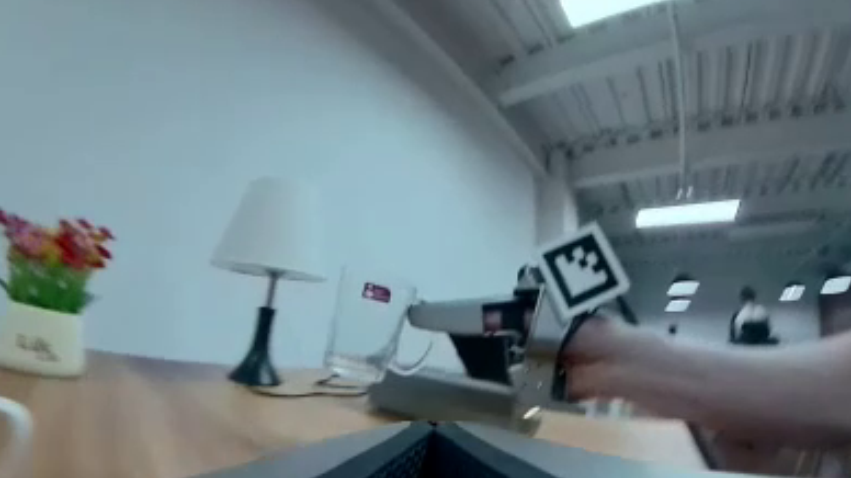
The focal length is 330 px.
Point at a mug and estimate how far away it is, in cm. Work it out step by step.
Position in the image: (373, 301)
Edges: (373, 380), (392, 278)
Size in pixels = √((392 − 373)² + (380 − 278)²) = 104 px
Real size ≈ 9.4 cm
Distance from the camera = focal length × real size ÷ size in pixels = 330 × 9.4 ÷ 104 = 29.8 cm
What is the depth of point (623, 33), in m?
1.762
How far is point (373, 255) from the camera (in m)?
1.546
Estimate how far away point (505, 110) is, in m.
2.490
